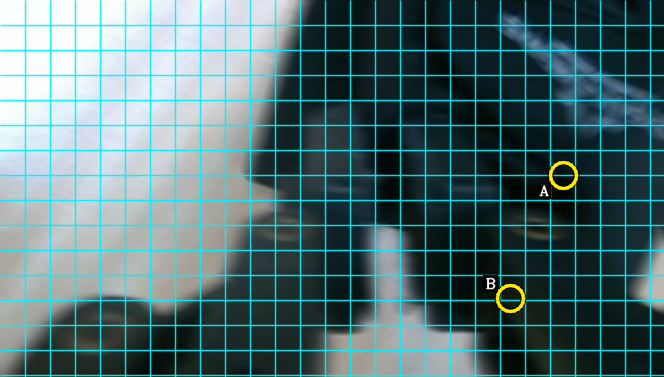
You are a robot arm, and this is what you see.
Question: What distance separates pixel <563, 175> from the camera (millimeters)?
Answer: 102

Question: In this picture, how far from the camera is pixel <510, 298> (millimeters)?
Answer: 69

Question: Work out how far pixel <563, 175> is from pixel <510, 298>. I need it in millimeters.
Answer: 43

